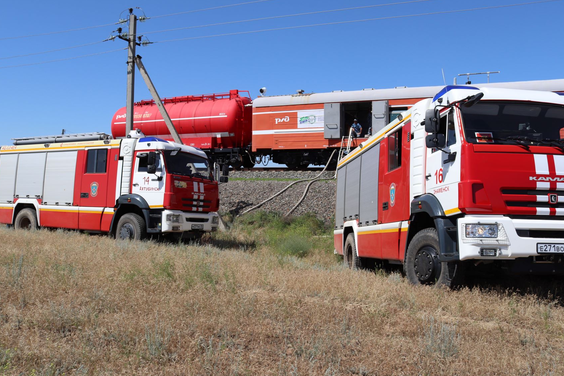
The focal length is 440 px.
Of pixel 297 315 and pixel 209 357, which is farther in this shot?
pixel 297 315

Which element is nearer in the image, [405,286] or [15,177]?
[405,286]

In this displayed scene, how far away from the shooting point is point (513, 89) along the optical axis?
230 inches

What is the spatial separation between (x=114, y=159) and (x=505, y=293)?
10.2 metres

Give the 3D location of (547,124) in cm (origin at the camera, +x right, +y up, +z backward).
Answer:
(344, 82, -572)

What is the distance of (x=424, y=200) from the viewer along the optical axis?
6.05 metres

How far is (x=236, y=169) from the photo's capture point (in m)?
22.6

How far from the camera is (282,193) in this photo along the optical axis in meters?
17.6

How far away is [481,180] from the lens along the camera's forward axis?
515 centimetres

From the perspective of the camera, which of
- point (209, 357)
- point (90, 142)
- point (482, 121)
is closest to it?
point (209, 357)

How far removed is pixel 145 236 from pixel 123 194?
1412mm

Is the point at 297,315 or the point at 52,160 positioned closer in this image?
the point at 297,315

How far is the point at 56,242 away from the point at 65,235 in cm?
215

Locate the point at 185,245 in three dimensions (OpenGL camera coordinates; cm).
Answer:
(-247, -147, -1124)

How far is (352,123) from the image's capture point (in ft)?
64.4

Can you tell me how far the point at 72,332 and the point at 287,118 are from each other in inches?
670

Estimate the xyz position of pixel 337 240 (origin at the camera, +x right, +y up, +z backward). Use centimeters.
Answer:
(142, -135, -1138)

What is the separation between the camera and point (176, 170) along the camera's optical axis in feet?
38.0

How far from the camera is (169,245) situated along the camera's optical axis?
36.5 ft

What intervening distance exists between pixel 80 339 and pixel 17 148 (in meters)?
13.3

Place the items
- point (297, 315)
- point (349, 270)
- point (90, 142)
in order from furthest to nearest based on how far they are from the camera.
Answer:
1. point (90, 142)
2. point (349, 270)
3. point (297, 315)

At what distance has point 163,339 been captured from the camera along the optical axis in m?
3.87

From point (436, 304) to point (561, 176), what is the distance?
6.90 ft
